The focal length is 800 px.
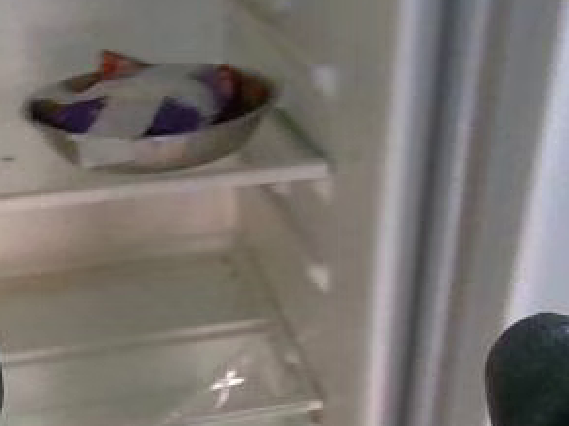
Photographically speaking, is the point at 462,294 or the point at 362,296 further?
the point at 362,296

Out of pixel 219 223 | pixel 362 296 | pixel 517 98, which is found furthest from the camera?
pixel 219 223

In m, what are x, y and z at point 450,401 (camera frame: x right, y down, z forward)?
(0.087, 0.100, 0.420)

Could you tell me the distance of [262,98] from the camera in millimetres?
527

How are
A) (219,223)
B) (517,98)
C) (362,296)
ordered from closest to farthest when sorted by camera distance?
1. (517,98)
2. (362,296)
3. (219,223)

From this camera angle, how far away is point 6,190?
46.2cm

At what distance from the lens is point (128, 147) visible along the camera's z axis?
1.492 feet

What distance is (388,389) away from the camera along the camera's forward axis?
1.501 ft

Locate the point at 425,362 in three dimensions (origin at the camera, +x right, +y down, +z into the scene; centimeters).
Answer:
(7.2, 7.7, 41.2)

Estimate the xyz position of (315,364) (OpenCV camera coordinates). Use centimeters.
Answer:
(2.2, 10.9, 56.6)

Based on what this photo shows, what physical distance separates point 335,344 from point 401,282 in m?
0.11

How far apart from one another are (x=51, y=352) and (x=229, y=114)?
0.28 meters

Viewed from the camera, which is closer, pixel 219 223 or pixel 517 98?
pixel 517 98

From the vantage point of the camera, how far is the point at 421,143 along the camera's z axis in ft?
1.28

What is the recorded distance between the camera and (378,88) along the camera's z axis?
0.41 metres

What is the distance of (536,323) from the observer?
10.0 cm

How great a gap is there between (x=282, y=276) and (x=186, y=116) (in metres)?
0.19

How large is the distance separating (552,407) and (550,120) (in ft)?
0.85

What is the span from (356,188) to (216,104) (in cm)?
12.0

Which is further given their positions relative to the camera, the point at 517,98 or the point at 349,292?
the point at 349,292

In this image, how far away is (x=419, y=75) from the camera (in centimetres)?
37.6

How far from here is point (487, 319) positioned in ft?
1.28

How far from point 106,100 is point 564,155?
0.958ft
